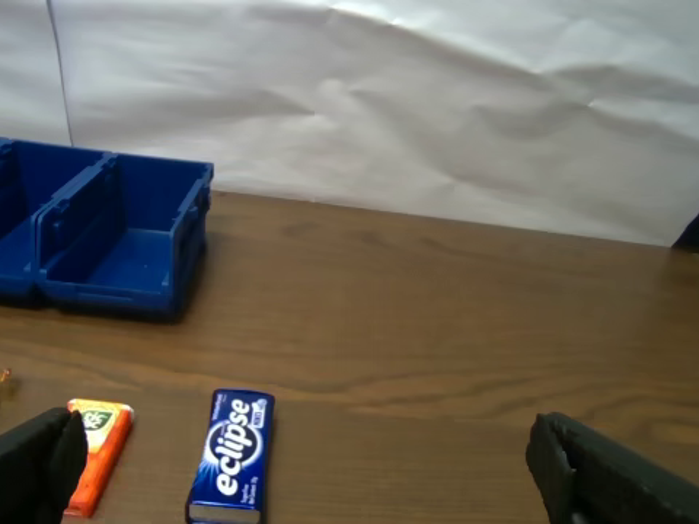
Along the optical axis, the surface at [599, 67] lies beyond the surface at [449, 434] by 233 mm.
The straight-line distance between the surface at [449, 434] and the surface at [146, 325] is 240 mm.
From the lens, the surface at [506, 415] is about 351 mm away.
